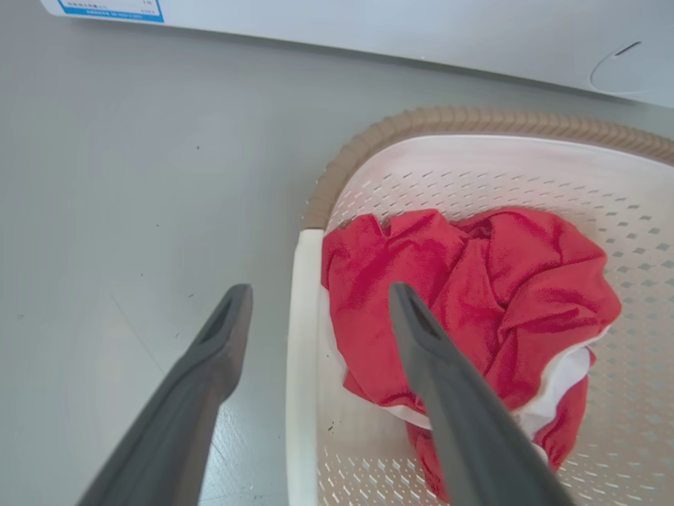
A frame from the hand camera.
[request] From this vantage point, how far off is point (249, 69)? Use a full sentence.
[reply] Point (249, 69) appears at a camera distance of 28.4 cm.
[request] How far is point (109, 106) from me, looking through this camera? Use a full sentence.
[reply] The camera is separated from point (109, 106) by 25.5 cm.
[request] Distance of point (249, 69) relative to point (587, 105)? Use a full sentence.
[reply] The 3D distance between point (587, 105) and point (249, 69) comes to 35.2 cm.
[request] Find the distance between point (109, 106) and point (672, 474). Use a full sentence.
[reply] As the crow flies, point (109, 106) to point (672, 474) is 47.2 cm.
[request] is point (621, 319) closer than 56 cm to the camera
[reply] Yes.
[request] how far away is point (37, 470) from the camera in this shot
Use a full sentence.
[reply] Relative to the camera, point (37, 470) sits at a depth of 21.4 cm.
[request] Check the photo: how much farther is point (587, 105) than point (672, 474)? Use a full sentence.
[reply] Point (587, 105) sits deeper in the scene than point (672, 474), by 16.0 cm.
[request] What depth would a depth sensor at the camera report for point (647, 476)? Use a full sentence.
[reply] Along the camera's viewing axis, point (647, 476) is 22.3 cm out.
